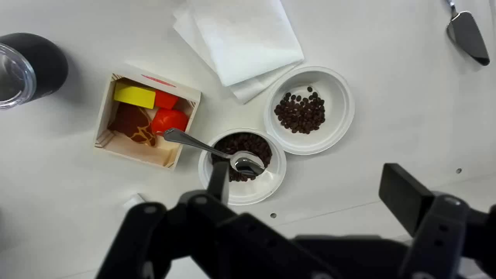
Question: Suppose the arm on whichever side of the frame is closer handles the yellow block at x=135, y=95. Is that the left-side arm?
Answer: yes

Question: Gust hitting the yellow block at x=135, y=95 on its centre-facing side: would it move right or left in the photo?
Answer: left

